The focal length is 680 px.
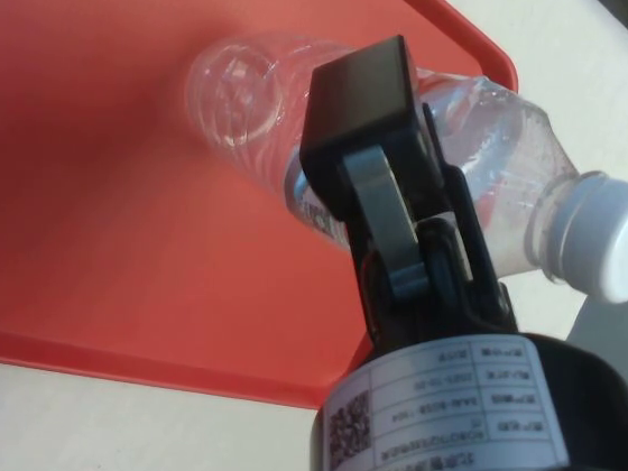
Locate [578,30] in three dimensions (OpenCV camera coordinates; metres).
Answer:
(0.185, -0.143, 0.478)

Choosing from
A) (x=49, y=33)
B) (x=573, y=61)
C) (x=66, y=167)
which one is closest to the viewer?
(x=49, y=33)

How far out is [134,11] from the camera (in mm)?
308

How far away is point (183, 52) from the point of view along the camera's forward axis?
32.7 cm

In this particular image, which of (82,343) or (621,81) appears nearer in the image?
(82,343)

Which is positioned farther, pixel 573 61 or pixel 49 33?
pixel 573 61

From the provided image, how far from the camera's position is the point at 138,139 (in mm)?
329

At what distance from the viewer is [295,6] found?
0.350m

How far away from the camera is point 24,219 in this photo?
31.2 centimetres

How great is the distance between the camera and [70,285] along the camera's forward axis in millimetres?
335

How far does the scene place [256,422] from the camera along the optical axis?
1.438 ft

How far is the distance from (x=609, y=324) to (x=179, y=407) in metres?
1.005

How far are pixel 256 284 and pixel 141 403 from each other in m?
0.091

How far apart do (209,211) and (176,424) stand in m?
0.132

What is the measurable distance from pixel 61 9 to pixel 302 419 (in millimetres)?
294

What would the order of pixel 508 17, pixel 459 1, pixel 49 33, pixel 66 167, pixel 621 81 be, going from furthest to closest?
pixel 621 81 → pixel 508 17 → pixel 459 1 → pixel 66 167 → pixel 49 33

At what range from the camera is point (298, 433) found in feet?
1.525

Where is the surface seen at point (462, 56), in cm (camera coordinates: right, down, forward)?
(9.3, -11.1, 42.6)

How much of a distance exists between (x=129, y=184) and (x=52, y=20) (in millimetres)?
80

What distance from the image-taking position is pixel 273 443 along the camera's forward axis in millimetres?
454

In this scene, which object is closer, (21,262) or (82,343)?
(21,262)

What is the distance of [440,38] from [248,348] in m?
0.219

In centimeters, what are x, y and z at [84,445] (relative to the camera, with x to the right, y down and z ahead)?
(-12.4, 11.4, 37.3)
